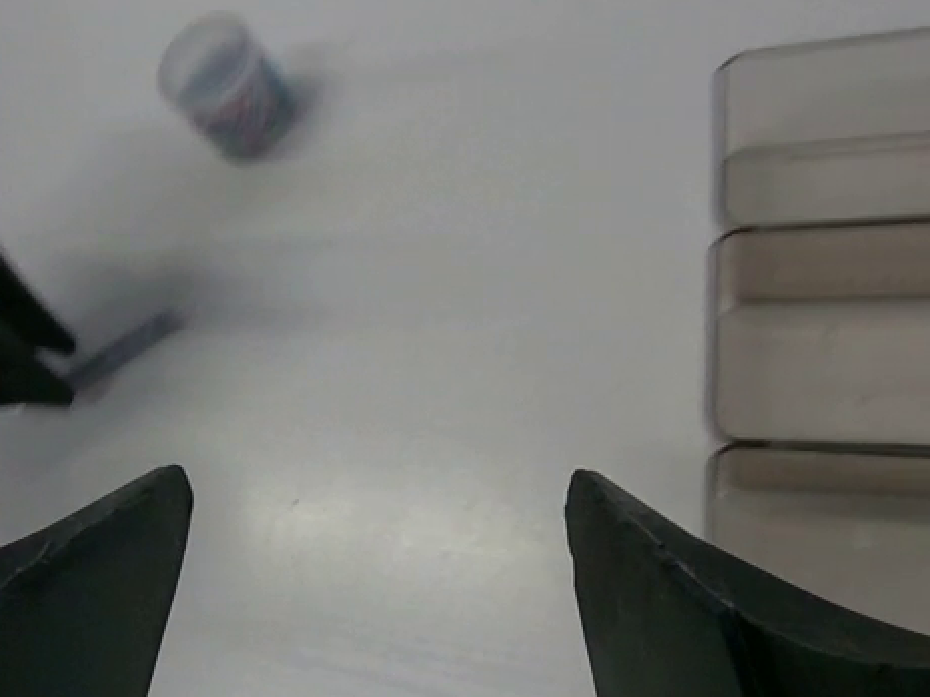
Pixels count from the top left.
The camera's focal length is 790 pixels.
**Determine if the tray near (868,315) is positioned left of the end effector.
[a] Yes [b] No**
b

**from the fingertips, is the jar near (227,85) under 5 in away
[a] Yes [b] No**
b

**How far forward of the tool tip is the tray near (868,315), along the tool axis?
[a] 3 in [b] 5 in**
b

